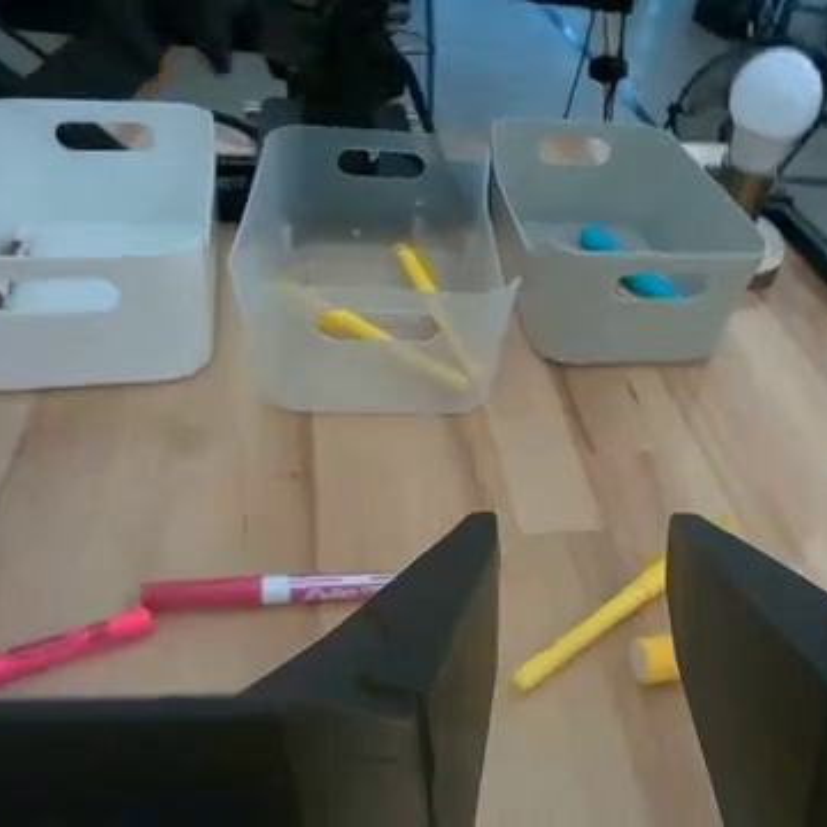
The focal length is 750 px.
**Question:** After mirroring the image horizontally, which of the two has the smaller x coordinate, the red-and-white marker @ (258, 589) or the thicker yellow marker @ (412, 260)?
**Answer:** the thicker yellow marker

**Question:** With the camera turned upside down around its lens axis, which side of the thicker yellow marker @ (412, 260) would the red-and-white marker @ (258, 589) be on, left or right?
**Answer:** right

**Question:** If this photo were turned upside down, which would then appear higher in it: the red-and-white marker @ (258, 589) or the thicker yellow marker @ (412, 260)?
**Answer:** the red-and-white marker

